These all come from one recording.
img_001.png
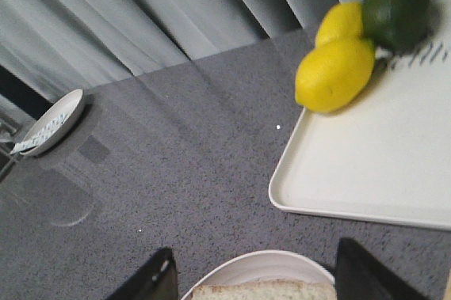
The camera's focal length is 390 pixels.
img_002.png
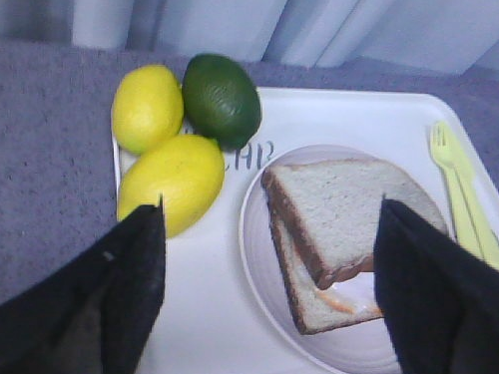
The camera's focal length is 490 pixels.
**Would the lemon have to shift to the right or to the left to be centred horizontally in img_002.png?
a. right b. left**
a.

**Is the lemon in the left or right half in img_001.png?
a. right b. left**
a.

